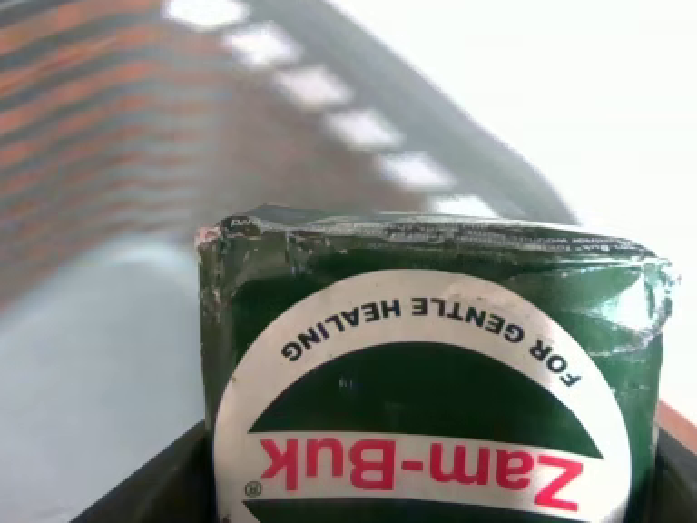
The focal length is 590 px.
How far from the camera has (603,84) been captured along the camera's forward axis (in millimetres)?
451

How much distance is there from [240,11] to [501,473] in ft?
0.971

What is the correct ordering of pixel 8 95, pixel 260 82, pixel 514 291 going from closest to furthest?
pixel 514 291 < pixel 8 95 < pixel 260 82

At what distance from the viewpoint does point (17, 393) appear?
0.393 meters

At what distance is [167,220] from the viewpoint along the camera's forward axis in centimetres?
45.3

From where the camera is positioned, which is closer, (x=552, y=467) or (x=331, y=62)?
(x=552, y=467)

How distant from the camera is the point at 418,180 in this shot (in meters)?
0.315

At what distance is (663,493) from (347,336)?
0.151 feet

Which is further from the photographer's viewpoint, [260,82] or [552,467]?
[260,82]

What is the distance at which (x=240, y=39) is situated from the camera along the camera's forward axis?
1.061ft

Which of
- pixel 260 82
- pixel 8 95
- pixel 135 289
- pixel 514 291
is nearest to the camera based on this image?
pixel 514 291

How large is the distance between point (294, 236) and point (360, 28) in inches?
9.82

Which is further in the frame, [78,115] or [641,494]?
[78,115]

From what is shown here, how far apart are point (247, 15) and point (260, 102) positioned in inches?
1.97

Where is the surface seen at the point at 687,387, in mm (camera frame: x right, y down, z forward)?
(361, 135, 595)

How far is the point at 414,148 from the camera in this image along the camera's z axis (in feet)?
1.002

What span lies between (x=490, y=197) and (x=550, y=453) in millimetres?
229

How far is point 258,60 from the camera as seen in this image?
0.327 meters

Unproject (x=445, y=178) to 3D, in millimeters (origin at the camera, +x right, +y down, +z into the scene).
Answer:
(51, -43, 303)

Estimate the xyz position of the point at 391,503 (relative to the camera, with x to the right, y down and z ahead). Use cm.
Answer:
(0.6, 3.1, 7.7)

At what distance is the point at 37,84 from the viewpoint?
298mm

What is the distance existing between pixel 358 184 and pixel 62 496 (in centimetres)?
25.6

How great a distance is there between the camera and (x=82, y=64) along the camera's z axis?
1.034ft
